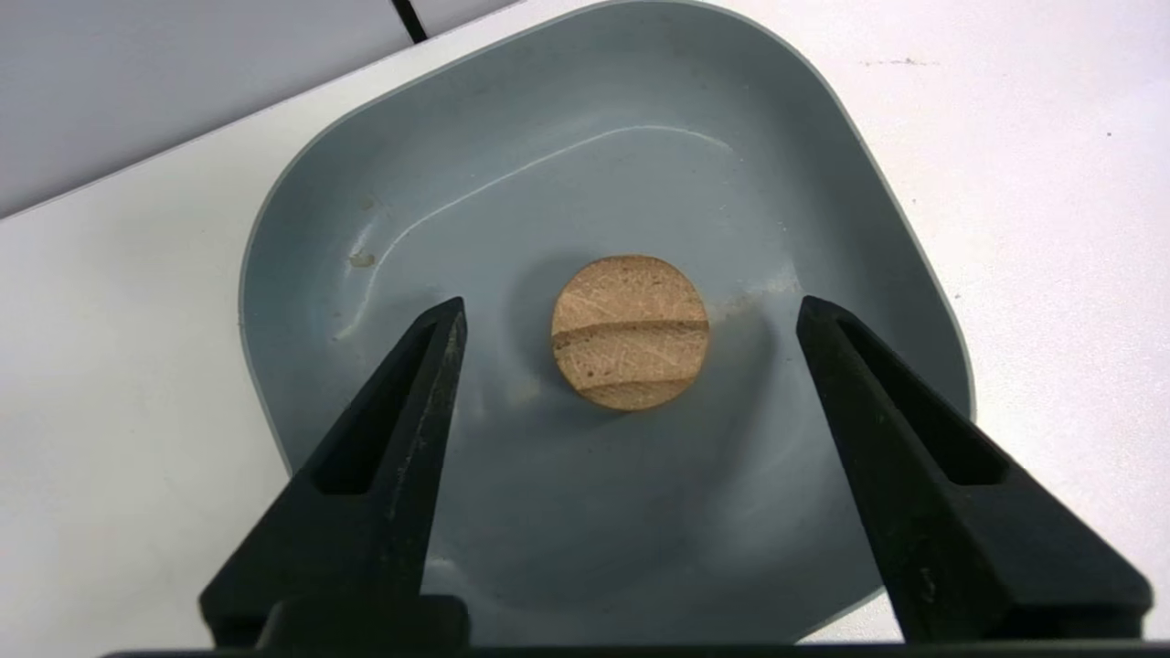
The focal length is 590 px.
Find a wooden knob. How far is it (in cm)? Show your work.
Pixel: (632, 330)
Endpoints: (552, 332), (708, 332)
Apparent span = 708 - 552 = 156 px
True span ≈ 3.3 cm
Distance = focal length × true span / apparent span = 590 × 3.3 / 156 = 12.5 cm
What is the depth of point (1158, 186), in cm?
15.3
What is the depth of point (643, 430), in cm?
14.2
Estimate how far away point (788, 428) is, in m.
0.141
